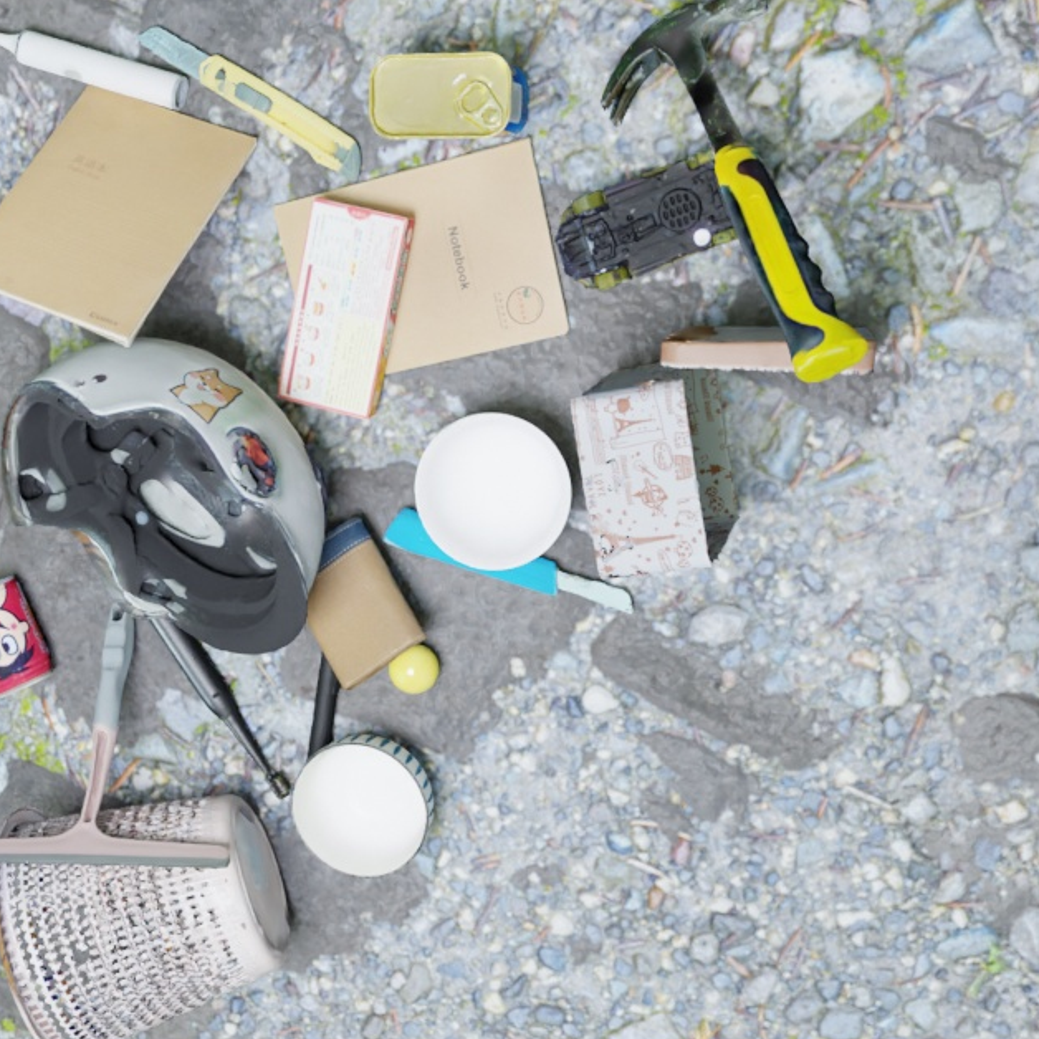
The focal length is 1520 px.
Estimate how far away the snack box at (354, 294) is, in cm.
116.8
